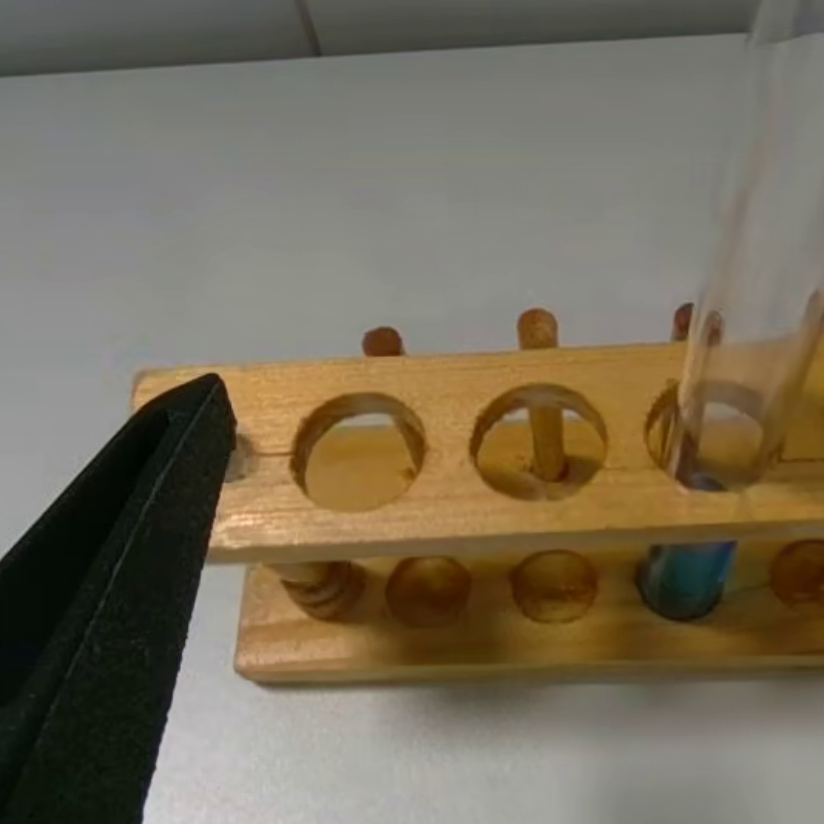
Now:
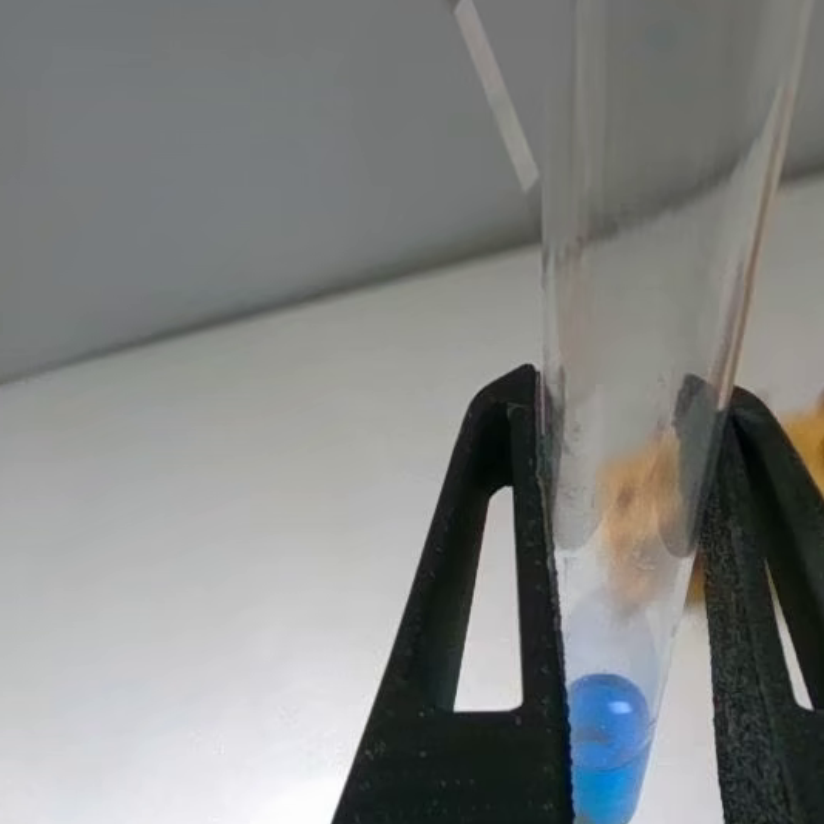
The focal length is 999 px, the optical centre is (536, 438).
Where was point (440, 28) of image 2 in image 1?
out of view
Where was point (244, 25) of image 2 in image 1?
out of view
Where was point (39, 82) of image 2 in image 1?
out of view
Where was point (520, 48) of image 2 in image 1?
out of view
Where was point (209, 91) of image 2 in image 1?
out of view
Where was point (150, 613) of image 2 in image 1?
out of view
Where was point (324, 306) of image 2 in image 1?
out of view
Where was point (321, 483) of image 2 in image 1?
out of view
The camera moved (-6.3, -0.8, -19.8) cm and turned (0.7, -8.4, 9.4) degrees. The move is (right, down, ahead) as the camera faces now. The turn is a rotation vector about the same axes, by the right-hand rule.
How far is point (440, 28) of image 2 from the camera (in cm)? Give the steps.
Same point in image 1: out of view, so can't triangulate
Depth ≈ 45.4 cm
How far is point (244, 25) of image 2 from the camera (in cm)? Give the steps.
Same point in image 1: out of view, so can't triangulate
Depth ≈ 44.1 cm
